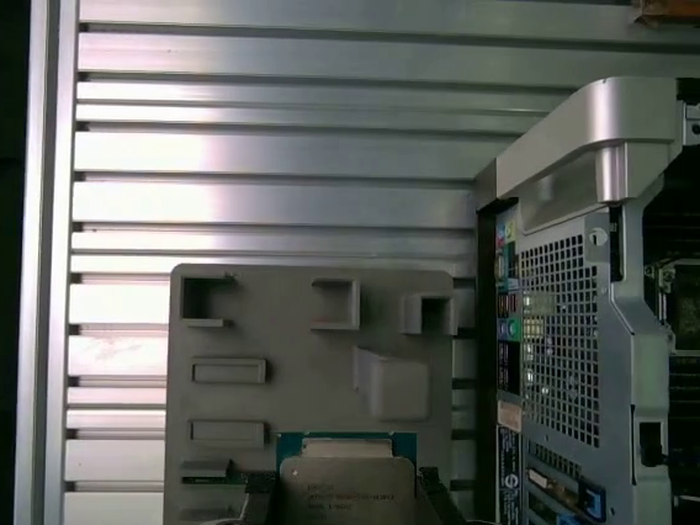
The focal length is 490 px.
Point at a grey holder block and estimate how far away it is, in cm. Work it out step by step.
Pixel: (391, 382)
Opposite edges: (391, 358), (391, 420)
Size in the image = 420 - 358 = 62 px
Actual size ≈ 3.0 cm
Distance from the camera = focal length · actual size / size in the image = 490 · 3.0 / 62 = 23.7 cm
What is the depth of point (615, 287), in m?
0.234
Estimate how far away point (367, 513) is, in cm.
15.1
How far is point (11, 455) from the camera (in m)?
1.182
